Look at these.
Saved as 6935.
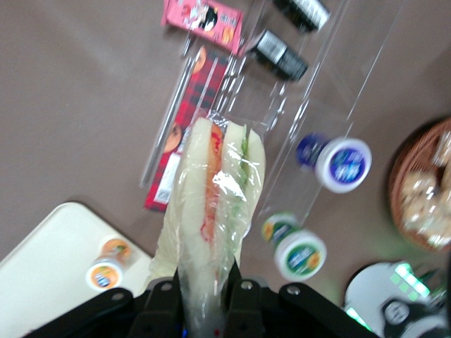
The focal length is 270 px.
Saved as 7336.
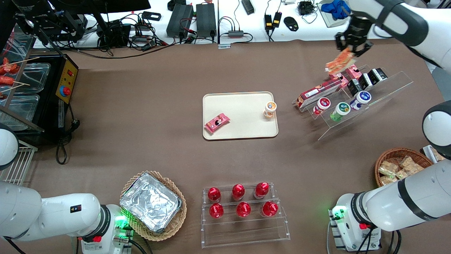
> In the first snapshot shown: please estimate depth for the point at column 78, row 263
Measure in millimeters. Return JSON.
{"result_mm": 511}
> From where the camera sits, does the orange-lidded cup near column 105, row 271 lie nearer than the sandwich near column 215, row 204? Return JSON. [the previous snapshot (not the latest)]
{"result": false}
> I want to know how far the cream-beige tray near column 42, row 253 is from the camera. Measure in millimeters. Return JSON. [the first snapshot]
{"result_mm": 495}
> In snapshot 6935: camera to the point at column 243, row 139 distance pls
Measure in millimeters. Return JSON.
{"result_mm": 171}
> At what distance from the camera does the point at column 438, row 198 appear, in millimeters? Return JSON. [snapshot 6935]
{"result_mm": 556}
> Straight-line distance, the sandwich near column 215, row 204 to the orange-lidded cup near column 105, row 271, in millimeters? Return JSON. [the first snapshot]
{"result_mm": 383}
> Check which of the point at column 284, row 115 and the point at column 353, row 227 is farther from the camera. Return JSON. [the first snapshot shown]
{"result": "point at column 353, row 227"}
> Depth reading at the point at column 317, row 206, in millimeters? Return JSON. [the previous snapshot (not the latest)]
{"result_mm": 563}
